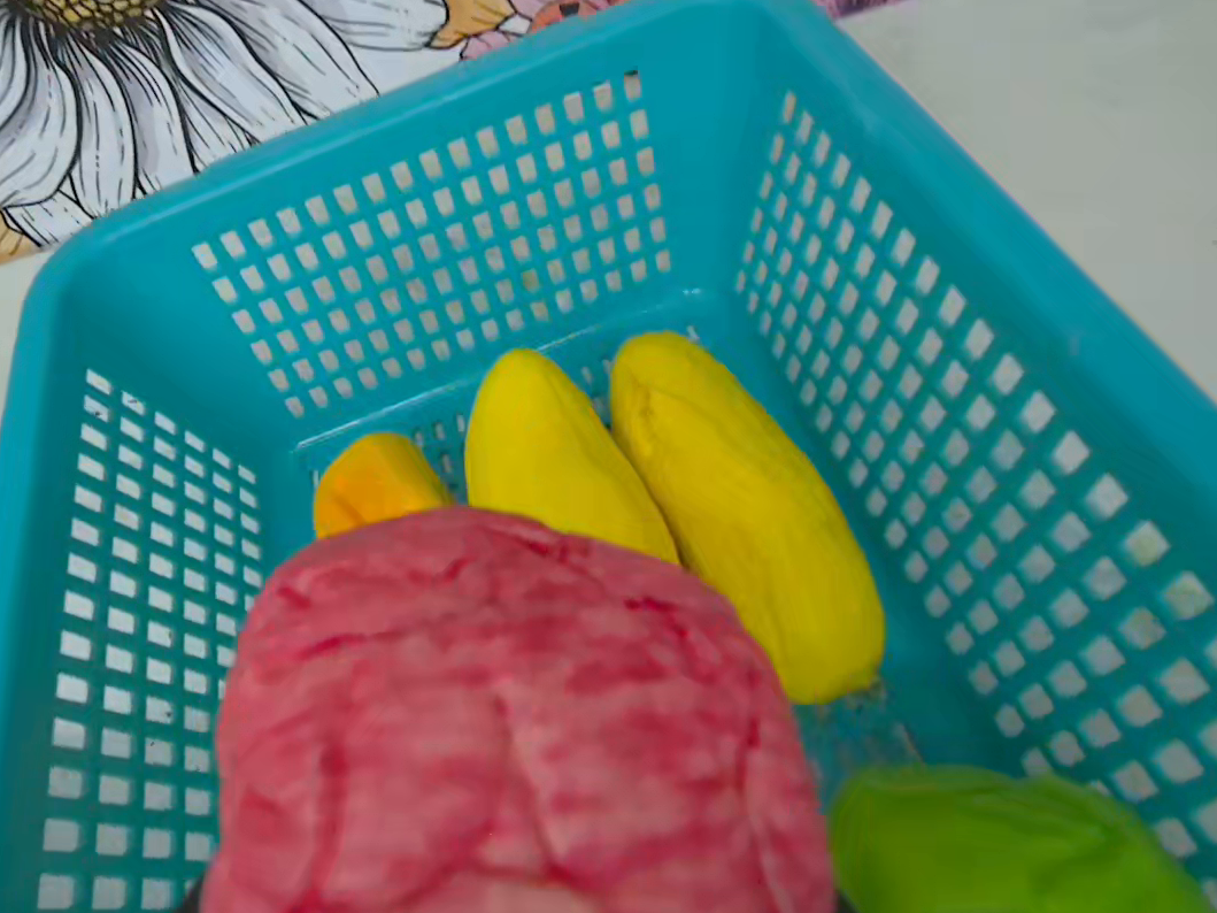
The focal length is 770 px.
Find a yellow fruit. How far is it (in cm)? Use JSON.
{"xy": [742, 496], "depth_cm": 23.1}
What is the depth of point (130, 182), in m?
0.457
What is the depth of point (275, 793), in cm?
6.3
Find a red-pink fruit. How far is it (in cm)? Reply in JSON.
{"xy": [521, 827], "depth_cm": 6.0}
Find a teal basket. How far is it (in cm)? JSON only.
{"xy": [674, 170], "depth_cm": 28.3}
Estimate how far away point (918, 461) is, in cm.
21.5
